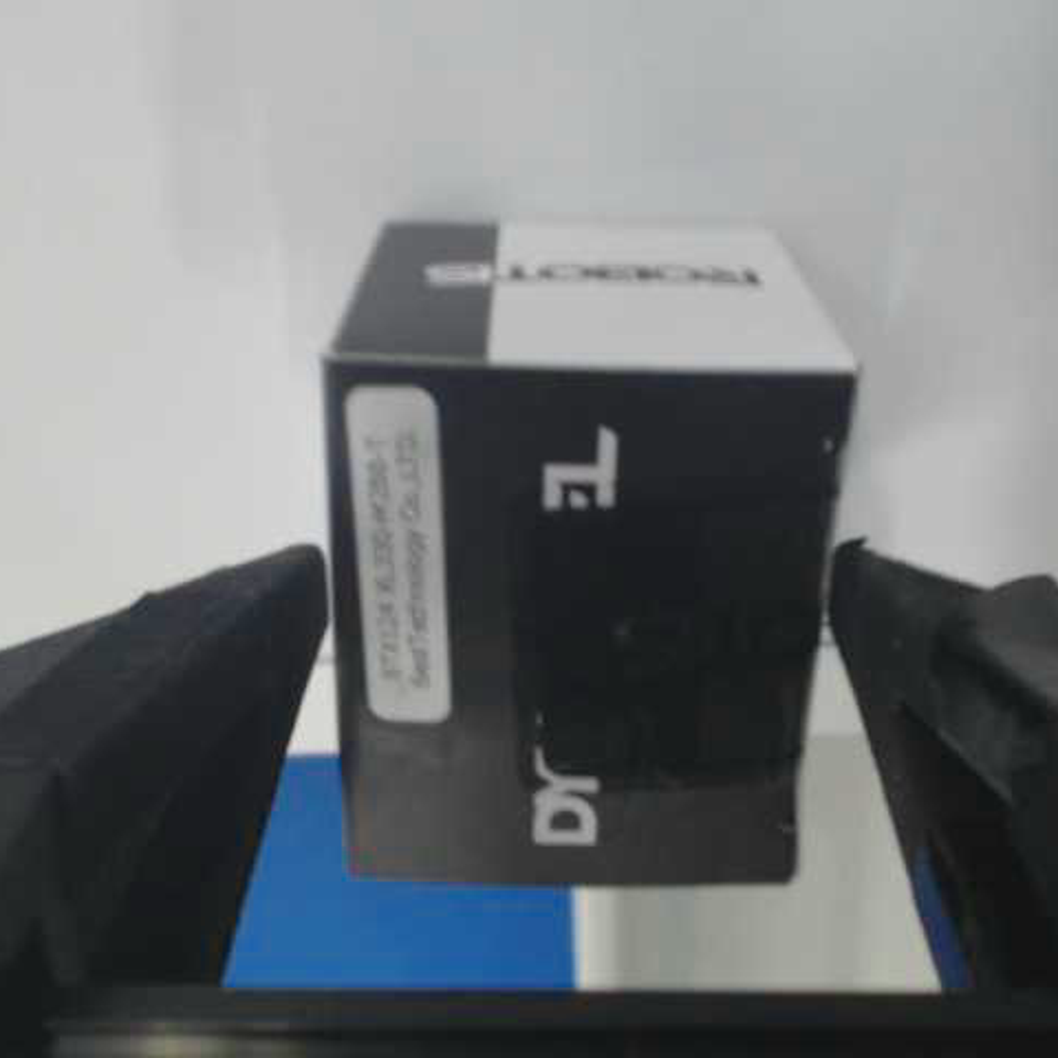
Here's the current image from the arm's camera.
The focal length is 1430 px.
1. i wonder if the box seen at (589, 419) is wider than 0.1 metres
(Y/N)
N
